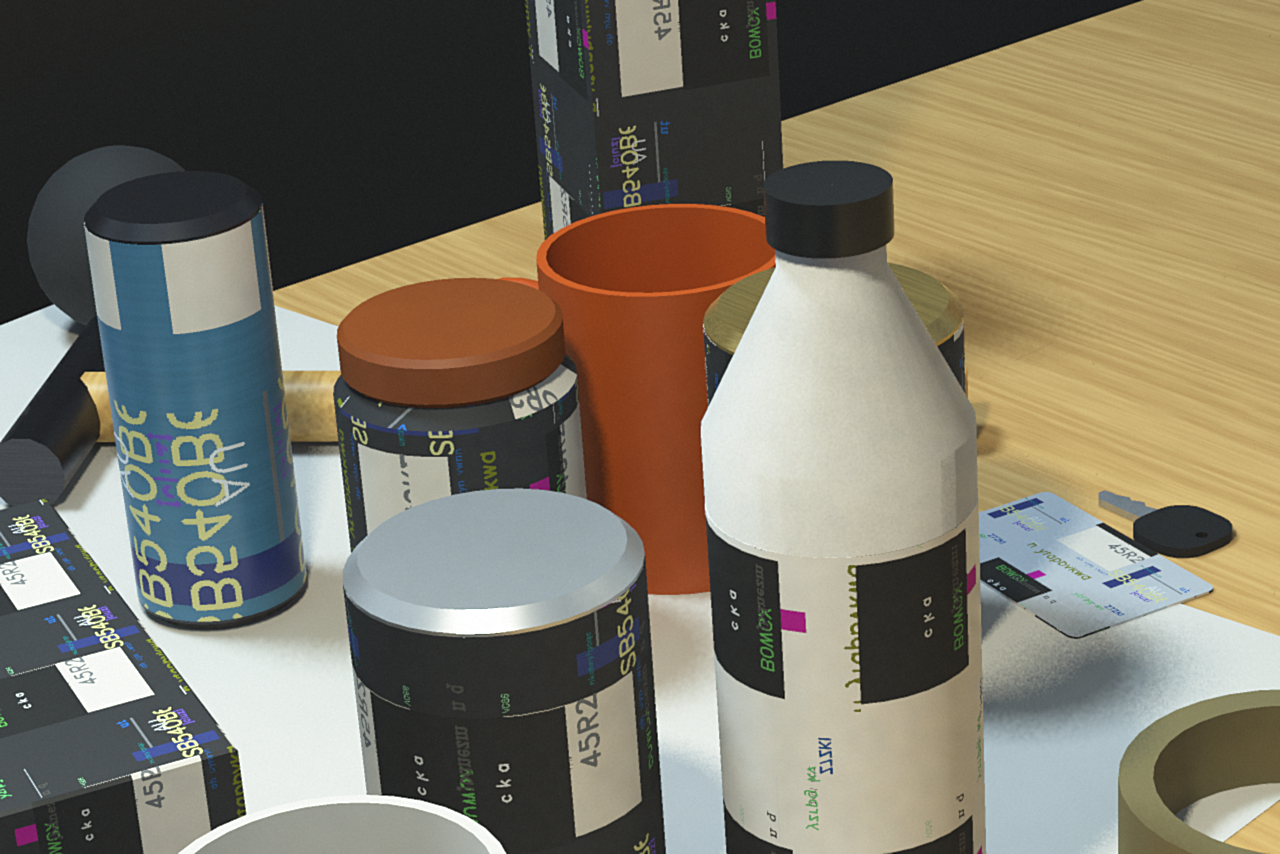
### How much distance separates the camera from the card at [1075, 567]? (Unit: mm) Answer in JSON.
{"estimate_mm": 990}

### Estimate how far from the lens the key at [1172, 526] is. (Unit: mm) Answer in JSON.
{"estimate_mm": 1007}

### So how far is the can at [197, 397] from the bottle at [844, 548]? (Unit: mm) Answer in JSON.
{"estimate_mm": 279}

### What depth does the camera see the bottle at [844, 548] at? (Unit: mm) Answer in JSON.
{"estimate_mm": 744}

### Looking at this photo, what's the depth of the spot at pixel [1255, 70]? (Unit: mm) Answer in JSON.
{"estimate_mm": 1416}

